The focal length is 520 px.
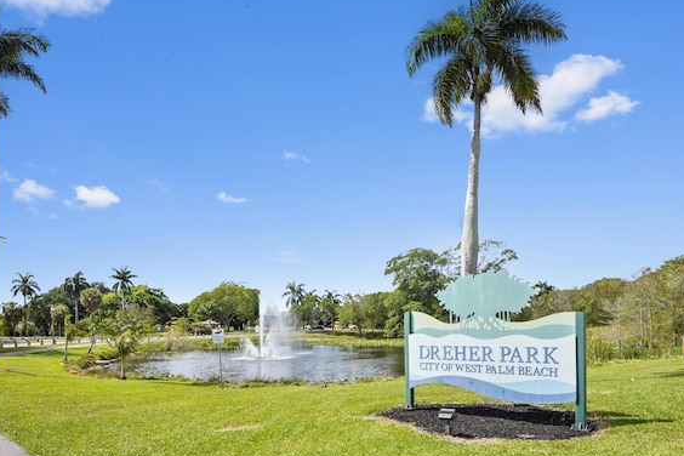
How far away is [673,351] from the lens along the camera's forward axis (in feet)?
89.0

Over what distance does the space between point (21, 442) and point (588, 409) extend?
37.0 ft

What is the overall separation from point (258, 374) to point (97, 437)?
59.5ft

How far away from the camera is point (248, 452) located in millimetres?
8539

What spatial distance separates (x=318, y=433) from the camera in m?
9.54

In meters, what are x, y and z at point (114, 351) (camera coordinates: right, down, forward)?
(-14.47, 7.83, 32.84)

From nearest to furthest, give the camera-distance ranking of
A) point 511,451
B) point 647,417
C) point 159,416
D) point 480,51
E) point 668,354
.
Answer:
point 511,451 → point 647,417 → point 159,416 → point 480,51 → point 668,354

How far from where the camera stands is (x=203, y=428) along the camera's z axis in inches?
414

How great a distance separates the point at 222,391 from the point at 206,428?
27.7 ft

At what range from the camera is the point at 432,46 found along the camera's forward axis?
1526 cm

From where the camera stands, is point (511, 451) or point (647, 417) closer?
point (511, 451)

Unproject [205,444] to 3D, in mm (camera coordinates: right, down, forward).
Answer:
(-2420, 3839, 9177)

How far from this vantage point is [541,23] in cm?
1497

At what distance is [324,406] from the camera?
1250 centimetres

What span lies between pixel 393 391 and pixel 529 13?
11.6m

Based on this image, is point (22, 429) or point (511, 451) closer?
point (511, 451)

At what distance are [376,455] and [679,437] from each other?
4.87 meters

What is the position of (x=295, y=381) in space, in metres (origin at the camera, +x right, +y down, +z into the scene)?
(-2.11, 6.92, 23.33)

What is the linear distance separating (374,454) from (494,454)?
5.89ft

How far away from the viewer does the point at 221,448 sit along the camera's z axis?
351 inches

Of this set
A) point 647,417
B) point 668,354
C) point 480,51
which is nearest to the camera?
point 647,417

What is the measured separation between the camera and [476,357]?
34.0ft

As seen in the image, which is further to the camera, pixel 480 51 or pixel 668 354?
pixel 668 354
